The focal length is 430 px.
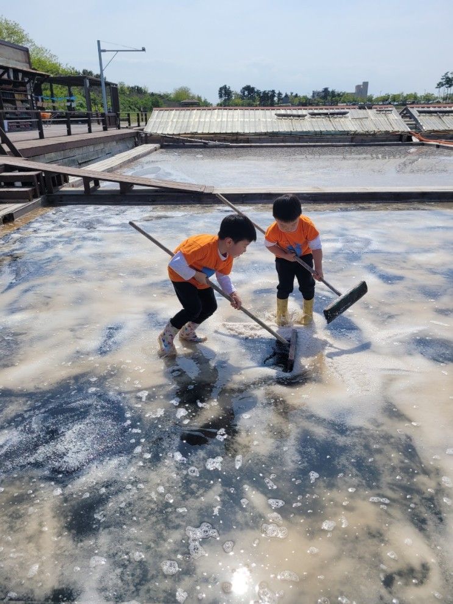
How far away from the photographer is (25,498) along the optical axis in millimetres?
2094

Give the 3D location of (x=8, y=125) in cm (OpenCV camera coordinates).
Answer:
(-994, -802, 1956)

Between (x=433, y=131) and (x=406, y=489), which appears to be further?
(x=433, y=131)

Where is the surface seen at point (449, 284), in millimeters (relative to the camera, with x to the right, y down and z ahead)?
(2440, -187, 4699)

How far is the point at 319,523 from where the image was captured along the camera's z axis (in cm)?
196

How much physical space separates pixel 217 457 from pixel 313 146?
63.3ft

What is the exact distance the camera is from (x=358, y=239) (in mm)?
6414

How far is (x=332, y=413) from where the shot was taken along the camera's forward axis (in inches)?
107

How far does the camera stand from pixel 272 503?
2066 millimetres

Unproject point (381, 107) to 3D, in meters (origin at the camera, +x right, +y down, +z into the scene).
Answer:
(7.97, -10.01, 22.12)

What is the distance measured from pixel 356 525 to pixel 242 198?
7.24 metres

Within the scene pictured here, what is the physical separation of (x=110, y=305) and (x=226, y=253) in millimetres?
1772

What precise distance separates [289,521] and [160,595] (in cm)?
64

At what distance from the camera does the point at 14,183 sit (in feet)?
29.5

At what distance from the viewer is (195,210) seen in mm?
8133

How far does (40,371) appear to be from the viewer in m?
3.16

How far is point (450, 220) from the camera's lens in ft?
23.9

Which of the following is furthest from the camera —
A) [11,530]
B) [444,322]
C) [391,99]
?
[391,99]

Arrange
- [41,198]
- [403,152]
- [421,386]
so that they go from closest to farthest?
[421,386] < [41,198] < [403,152]

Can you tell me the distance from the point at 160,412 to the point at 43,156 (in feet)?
36.8

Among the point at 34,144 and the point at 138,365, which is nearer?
the point at 138,365

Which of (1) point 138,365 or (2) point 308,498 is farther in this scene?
(1) point 138,365

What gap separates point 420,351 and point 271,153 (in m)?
16.6
